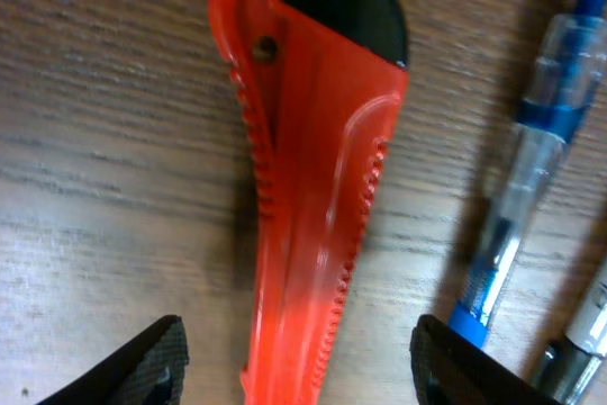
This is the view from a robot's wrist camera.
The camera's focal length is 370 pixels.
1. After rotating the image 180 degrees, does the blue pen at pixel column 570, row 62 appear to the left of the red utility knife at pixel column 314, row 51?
yes
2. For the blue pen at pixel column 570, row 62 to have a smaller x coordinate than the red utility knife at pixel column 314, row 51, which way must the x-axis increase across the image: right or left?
left
